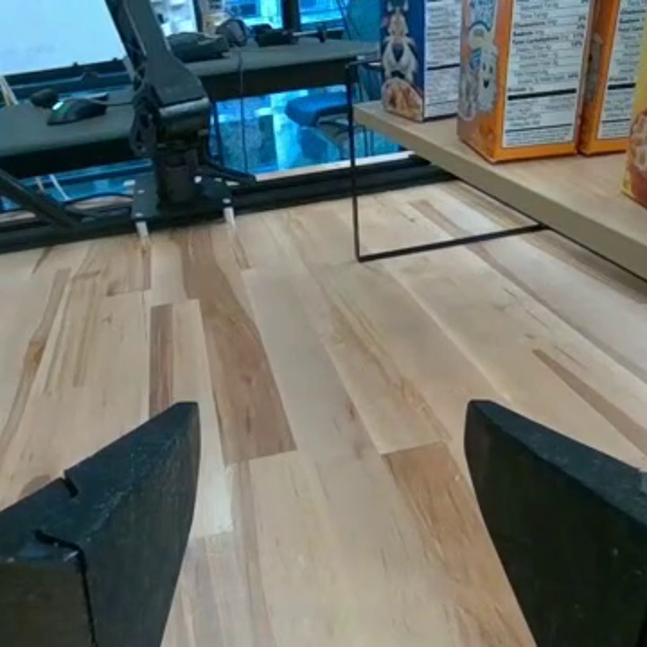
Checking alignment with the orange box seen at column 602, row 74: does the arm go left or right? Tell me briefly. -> Right, no doubt.
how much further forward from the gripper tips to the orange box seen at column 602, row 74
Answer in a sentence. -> The orange box seen at column 602, row 74 is 19.7 cm ahead.
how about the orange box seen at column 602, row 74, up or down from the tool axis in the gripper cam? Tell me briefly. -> That's a move up.
